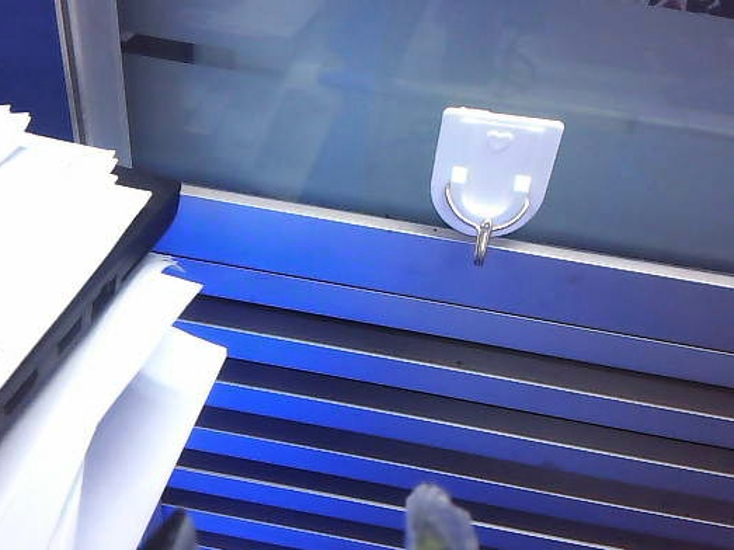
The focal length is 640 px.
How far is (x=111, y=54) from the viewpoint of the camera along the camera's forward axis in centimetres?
35.9

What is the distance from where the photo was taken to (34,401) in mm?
197

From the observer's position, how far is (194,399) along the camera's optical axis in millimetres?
276

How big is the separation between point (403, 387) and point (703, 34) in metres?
0.272

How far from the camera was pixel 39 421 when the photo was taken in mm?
195

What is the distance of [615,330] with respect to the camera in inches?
15.97

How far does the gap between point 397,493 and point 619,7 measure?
1.141 ft

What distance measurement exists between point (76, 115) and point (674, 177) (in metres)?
0.345

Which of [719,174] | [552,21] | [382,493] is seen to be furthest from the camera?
[382,493]

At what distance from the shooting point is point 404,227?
0.395m

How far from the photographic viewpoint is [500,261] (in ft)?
1.273

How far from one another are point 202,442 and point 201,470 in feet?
0.089

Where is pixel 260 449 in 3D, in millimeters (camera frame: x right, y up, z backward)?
(-78, -127, -466)

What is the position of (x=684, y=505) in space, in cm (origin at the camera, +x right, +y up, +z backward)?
(21.5, -15.7, -44.0)

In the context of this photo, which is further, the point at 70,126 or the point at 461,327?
the point at 461,327

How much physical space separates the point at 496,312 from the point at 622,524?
0.597 ft

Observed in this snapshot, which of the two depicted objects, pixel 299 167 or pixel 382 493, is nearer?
pixel 299 167

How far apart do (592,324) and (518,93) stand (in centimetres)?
15.2

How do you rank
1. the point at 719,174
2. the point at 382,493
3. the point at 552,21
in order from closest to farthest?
the point at 552,21 → the point at 719,174 → the point at 382,493

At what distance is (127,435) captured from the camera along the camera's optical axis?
256 mm

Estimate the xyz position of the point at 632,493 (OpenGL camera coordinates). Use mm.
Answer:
(180, -148, -440)

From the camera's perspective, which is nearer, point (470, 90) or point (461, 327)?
point (470, 90)

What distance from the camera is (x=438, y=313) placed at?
41.4cm
